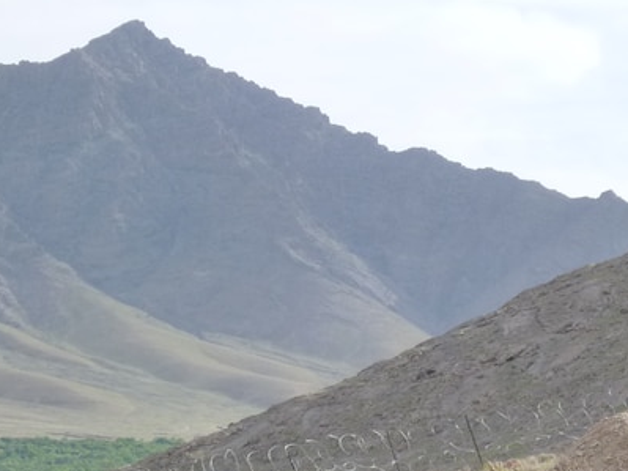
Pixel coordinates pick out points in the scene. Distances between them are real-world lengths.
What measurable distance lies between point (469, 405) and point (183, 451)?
10.1 meters

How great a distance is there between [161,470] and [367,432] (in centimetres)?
685

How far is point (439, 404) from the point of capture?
147ft

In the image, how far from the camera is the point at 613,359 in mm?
42404

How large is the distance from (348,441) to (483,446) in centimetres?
665

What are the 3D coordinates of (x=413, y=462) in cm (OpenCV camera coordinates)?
(250, 571, 3876)

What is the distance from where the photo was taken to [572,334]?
151 ft

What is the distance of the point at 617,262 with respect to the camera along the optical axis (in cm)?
5190

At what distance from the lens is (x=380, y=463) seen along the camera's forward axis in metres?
40.0

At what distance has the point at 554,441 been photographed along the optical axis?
3448 centimetres

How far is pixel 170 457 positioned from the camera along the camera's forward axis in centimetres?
4796

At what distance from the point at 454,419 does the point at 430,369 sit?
5.22m

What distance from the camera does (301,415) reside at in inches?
1883

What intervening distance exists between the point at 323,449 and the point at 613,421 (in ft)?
92.4

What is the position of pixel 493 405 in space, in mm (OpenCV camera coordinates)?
(4976, 4715, 42537)

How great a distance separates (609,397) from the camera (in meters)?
39.1

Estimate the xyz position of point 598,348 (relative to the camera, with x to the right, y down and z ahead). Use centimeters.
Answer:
(815, 325, 4378)

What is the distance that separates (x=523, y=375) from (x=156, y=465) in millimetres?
11725
